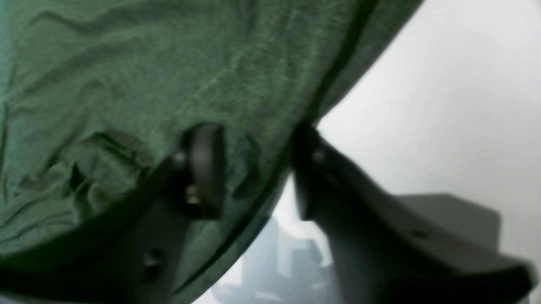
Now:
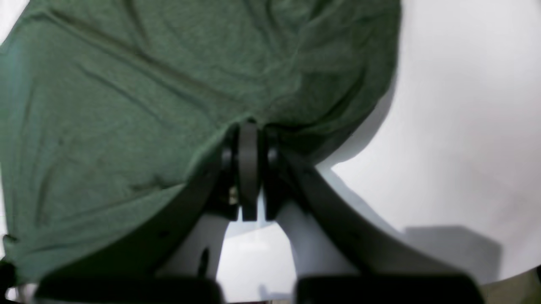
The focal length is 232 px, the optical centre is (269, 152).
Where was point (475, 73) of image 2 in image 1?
out of view
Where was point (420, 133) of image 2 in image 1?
out of view
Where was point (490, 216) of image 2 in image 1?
out of view
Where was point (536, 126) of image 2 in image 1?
out of view
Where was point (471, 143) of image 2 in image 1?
out of view
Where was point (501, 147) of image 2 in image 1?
out of view
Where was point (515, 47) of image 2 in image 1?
out of view
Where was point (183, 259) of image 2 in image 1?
on the gripper
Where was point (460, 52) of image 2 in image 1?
out of view
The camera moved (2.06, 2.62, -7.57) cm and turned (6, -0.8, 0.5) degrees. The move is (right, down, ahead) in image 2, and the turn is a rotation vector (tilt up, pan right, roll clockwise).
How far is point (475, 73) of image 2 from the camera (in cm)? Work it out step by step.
Match in image 1: out of view, so can't triangulate
Estimated depth ≈ 15.0 cm
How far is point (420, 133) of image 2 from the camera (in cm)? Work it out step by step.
Match in image 1: out of view, so can't triangulate
Estimated depth ≈ 16.0 cm
